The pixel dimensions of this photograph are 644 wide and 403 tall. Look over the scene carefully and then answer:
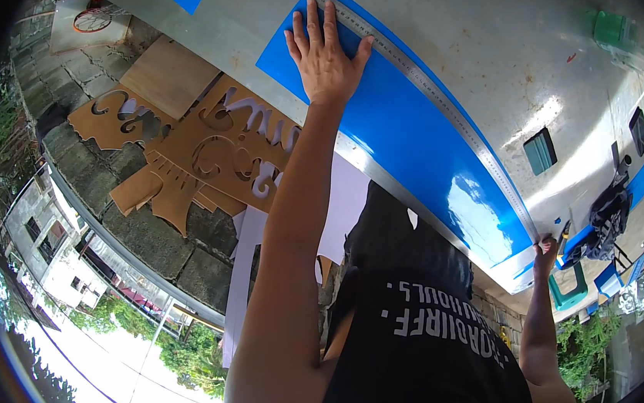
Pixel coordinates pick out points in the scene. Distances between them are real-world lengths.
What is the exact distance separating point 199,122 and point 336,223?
894mm

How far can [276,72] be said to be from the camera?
371mm

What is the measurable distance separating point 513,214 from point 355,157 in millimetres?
437

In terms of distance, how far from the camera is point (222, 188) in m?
0.996

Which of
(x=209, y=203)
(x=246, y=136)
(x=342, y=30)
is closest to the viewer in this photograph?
(x=342, y=30)

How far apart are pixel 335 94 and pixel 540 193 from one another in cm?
53.1

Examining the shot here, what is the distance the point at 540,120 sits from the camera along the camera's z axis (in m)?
0.289

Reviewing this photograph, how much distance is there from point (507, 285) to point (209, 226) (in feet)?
4.020

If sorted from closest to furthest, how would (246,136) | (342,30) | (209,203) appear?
(342,30) → (209,203) → (246,136)

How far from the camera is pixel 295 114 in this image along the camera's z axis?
429mm

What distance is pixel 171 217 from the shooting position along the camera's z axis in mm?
810

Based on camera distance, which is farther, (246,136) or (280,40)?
(246,136)

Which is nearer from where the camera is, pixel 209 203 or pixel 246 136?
pixel 209 203

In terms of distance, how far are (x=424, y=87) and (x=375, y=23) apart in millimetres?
135

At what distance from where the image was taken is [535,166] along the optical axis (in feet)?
1.160

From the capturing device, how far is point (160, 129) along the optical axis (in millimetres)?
935

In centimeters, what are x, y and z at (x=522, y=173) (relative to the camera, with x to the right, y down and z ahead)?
(43.5, -5.6, 37.5)

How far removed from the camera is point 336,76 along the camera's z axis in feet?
1.066

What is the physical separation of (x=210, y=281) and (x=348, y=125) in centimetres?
74.5

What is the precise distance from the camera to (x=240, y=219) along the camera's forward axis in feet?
3.234

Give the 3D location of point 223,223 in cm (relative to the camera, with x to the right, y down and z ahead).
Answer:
(-42.7, 10.0, 95.8)

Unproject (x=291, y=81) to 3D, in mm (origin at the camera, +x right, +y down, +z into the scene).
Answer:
(-55, -206, 372)
